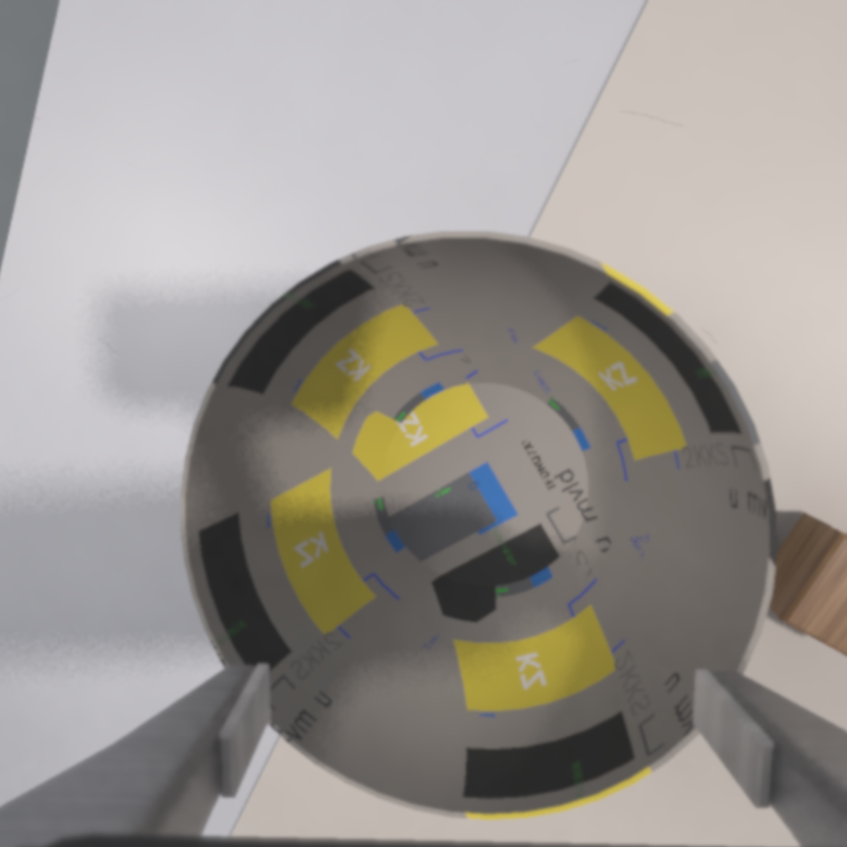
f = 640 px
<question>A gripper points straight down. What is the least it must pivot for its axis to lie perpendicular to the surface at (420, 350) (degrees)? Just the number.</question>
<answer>53</answer>
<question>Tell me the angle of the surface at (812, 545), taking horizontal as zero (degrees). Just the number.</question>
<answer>90</answer>
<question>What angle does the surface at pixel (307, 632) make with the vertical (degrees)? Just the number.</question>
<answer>21</answer>
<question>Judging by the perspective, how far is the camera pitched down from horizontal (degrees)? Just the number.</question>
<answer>78</answer>
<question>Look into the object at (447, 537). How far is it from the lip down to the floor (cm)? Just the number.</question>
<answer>6.7</answer>
